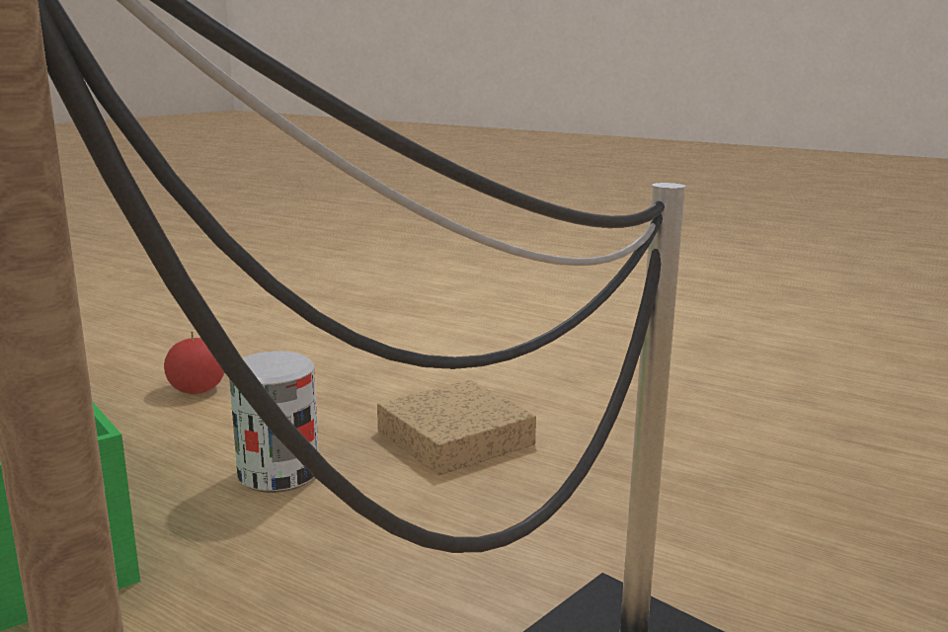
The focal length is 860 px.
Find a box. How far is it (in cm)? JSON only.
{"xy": [455, 426], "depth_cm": 82.3}
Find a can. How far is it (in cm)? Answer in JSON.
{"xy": [256, 439], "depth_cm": 74.3}
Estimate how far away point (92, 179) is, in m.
2.464
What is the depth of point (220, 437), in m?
0.866
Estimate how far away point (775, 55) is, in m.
3.333
